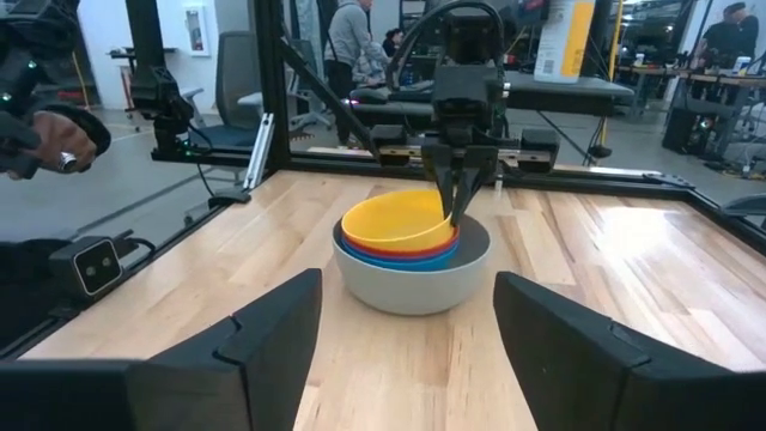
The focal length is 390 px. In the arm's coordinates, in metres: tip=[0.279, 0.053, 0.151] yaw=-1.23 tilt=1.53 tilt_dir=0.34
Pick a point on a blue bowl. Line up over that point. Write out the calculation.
Blue bowl: pixel (412, 263)
Where the gripper would land: below the image
Gap right in the image ≈ 0.020 m
Gap up in the image ≈ 0.198 m
Image right, in the arm's axes = (cos(yaw), sin(yaw)) = (cos(-1.23), sin(-1.23)) = (0.334, -0.942)
Image up, in the arm's axes = (-sin(yaw), cos(yaw)) = (0.942, 0.334)
Move = gap right × image right + gap up × image up = 0.020 × (0.334, -0.942) + 0.198 × (0.942, 0.334) = (0.193, 0.047) m
Target = tip + move = (0.279, 0.053) + (0.193, 0.047) = (0.472, 0.100) m
Distance to move = √(0.193² + 0.047²) = 0.199 m
Lined up to begin with (within 0.02 m)? 0.199 ≥ 0.02, so no
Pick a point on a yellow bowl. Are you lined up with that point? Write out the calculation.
Yellow bowl: pixel (393, 220)
Where the gripper would land: below the image
Gap right in the image ≈ 0.006 m
Gap up in the image ≈ 0.290 m
Image right, in the arm's axes = (cos(yaw), sin(yaw)) = (cos(-1.23), sin(-1.23)) = (0.334, -0.942)
Image up, in the arm's axes = (-sin(yaw), cos(yaw)) = (0.942, 0.334)
Move = gap right × image right + gap up × image up = 0.006 × (0.334, -0.942) + 0.290 × (0.942, 0.334) = (0.275, 0.091) m
Target = tip + move = (0.279, 0.053) + (0.275, 0.091) = (0.554, 0.144) m
Distance to move = √(0.275² + 0.091²) = 0.290 m
Lined up (within 0.02 m)? 0.290 ≥ 0.02, so no
